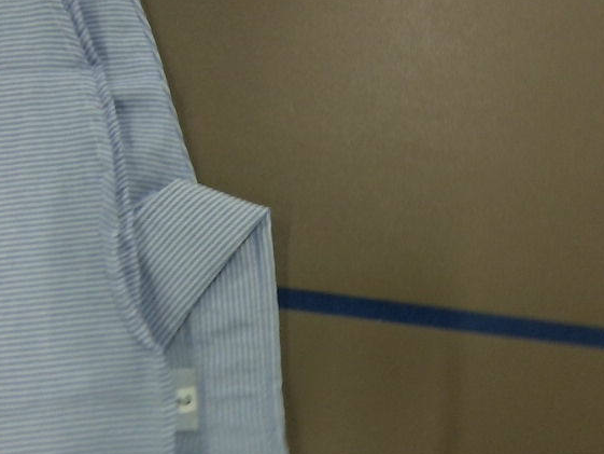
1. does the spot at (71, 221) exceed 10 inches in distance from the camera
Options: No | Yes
No
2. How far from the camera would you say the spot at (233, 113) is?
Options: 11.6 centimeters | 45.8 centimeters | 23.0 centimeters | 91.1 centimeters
23.0 centimeters
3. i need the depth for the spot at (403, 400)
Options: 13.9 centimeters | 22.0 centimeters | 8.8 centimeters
22.0 centimeters
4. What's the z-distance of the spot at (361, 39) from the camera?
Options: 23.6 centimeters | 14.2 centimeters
23.6 centimeters
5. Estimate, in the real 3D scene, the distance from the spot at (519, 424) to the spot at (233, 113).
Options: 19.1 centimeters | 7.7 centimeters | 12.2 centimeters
19.1 centimeters
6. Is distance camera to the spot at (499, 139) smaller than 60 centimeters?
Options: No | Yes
Yes
